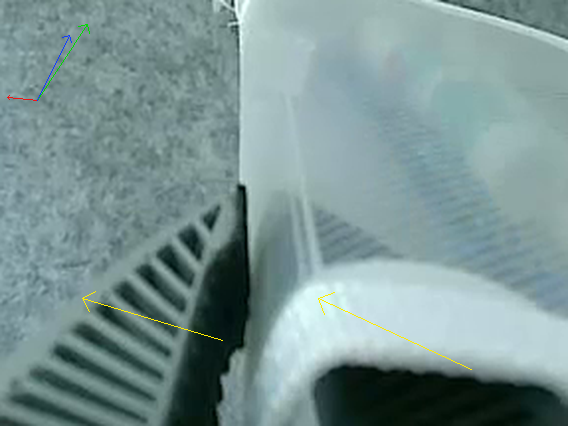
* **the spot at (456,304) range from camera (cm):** 9.9
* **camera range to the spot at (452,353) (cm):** 9.4
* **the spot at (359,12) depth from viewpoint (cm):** 26.1
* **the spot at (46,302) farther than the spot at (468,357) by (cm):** 17.0
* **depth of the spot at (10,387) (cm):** 9.7
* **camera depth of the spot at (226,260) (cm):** 12.2
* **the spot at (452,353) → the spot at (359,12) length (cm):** 18.3
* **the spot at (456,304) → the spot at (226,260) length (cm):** 3.5
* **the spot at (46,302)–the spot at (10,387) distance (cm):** 17.2
